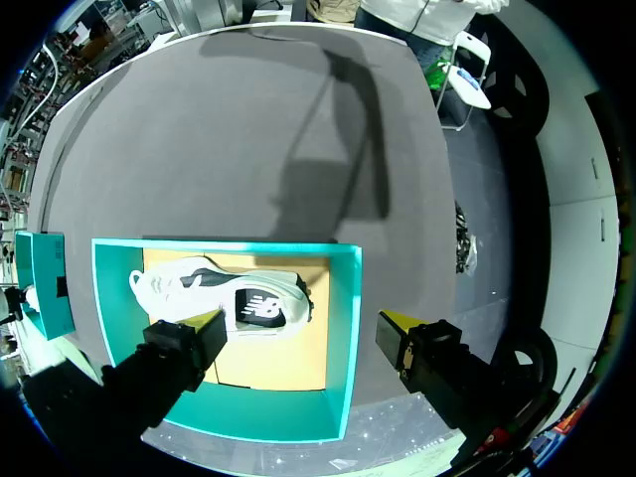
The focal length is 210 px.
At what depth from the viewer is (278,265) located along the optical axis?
33.8 cm

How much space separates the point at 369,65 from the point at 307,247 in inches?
19.33

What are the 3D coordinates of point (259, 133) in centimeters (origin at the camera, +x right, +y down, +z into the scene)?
(-9.4, -19.1, 34.5)

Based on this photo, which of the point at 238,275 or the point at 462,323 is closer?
the point at 238,275

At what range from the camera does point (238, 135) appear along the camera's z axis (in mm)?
341

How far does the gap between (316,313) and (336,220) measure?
162mm

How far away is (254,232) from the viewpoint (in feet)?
1.114

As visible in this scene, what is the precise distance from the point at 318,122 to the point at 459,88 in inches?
47.17

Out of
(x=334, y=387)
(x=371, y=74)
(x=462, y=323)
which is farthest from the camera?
(x=462, y=323)

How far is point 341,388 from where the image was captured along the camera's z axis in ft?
0.753

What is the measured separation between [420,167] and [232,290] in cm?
40.7

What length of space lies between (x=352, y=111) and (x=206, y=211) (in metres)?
0.338

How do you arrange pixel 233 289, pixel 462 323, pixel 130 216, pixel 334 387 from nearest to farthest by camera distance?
pixel 233 289 → pixel 334 387 → pixel 130 216 → pixel 462 323

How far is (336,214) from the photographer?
0.353 m

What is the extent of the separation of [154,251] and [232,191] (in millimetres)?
191

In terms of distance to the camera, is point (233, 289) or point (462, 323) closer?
point (233, 289)

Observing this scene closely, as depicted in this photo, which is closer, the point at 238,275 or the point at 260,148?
the point at 238,275

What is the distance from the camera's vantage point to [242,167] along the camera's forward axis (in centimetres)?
34.1

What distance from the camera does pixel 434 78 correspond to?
1125mm

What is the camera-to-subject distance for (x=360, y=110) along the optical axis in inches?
14.39

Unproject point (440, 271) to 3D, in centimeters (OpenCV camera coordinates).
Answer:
(26.7, 7.0, 37.2)

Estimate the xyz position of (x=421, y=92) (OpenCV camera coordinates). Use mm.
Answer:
(282, -370, 386)

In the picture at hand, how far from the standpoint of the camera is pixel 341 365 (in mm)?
239
